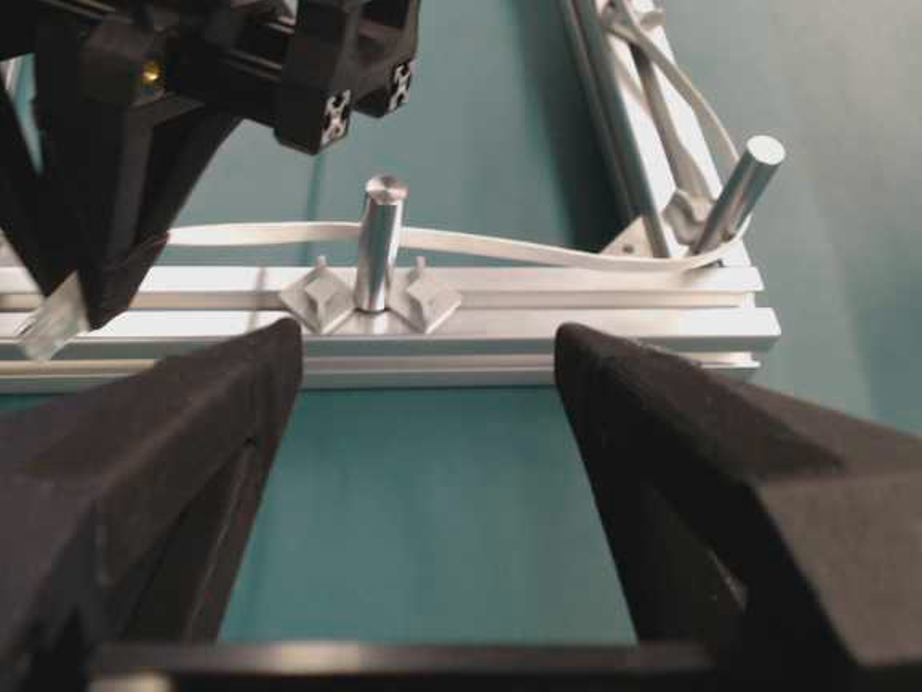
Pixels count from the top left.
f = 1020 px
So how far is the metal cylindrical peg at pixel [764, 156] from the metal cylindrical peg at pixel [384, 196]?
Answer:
About 12.3 cm
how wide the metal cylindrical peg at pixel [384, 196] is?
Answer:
About 1.2 cm
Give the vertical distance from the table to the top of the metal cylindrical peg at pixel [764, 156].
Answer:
About 8.4 cm
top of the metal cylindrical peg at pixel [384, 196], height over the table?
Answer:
About 8.4 cm
